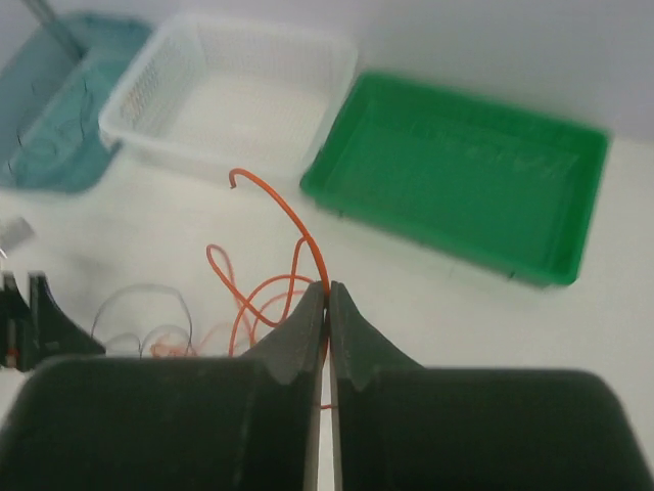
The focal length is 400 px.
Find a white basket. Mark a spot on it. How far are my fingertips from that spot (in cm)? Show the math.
Where the fingertips would meet: pixel (327, 293), depth ≈ 14.9 cm
White basket: pixel (217, 96), depth ≈ 73.3 cm
Ahead = object depth - fingertip depth = 73.3 - 14.9 = 58.4 cm
Right of the fingertips ≈ -21.0 cm
Down from the fingertips ≈ -29.4 cm
Total distance = sqrt(ahead^2 + right^2 + down^2) = sqrt(58.4^2 + (-21.0)^2 + (-29.4)^2) = 68.7 cm
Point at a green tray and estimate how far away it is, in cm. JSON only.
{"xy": [486, 181], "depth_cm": 62.1}
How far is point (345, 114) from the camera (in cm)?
62.8
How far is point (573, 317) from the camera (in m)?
0.530
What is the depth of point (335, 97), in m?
0.581
